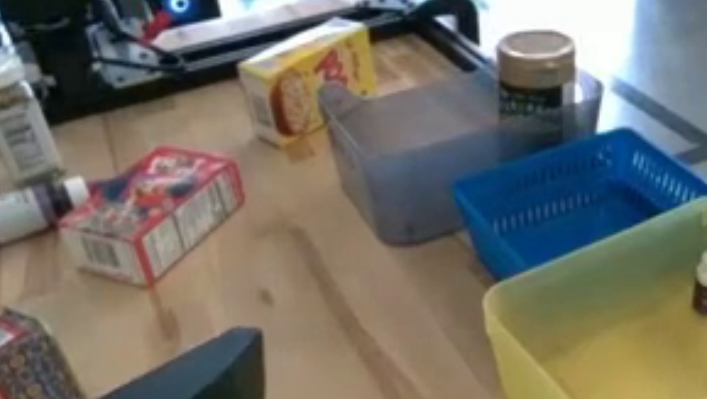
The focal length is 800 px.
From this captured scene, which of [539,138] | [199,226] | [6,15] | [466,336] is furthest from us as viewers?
[6,15]

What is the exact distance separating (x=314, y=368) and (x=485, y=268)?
0.14 metres

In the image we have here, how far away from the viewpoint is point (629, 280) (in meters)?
0.47

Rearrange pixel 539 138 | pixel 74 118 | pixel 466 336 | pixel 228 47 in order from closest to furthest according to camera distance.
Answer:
pixel 466 336 < pixel 539 138 < pixel 74 118 < pixel 228 47

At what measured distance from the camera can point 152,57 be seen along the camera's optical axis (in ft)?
2.88

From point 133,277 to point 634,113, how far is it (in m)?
2.02

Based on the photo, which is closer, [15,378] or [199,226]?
[15,378]

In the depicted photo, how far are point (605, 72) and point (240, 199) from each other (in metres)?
2.16

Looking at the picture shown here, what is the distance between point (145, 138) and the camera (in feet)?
2.56

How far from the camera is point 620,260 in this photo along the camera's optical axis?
461mm

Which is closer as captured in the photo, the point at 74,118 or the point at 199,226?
the point at 199,226

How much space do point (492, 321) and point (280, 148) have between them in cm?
36.5

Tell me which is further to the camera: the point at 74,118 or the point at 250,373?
the point at 74,118

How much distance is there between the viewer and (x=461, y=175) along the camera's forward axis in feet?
1.82

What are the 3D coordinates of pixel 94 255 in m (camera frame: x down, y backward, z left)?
(0.041, -0.595, 0.183)

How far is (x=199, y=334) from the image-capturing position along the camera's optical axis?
53.6 cm

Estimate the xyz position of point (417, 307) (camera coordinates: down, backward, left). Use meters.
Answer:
(0.072, -0.525, -0.044)

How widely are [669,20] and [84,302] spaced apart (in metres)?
2.71

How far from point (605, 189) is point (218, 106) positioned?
407mm

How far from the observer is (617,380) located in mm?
445

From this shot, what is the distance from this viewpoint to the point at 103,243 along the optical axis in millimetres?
582

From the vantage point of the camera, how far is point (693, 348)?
455 millimetres

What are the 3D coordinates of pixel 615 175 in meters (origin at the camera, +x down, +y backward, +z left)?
(-0.018, -0.578, -0.196)
